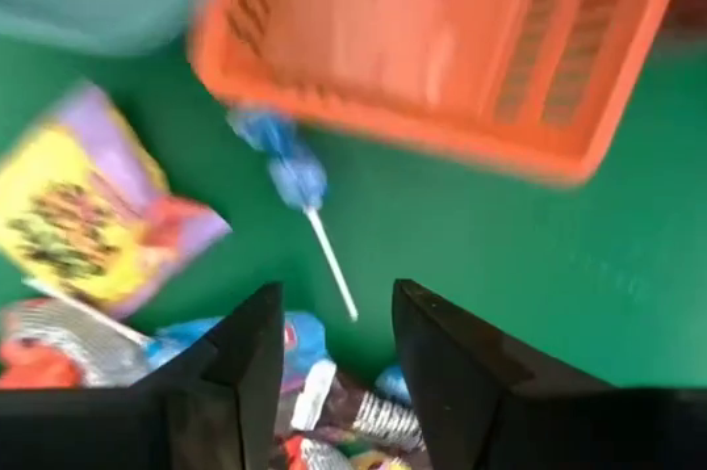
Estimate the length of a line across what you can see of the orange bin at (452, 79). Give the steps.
Physical size ≈ 11.1 cm
Edges: (210, 92), (631, 92)
Size in pixels = 631 - 210 = 421 px
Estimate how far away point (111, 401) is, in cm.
3.5
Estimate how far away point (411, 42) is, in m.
0.162
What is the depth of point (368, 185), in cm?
17.8
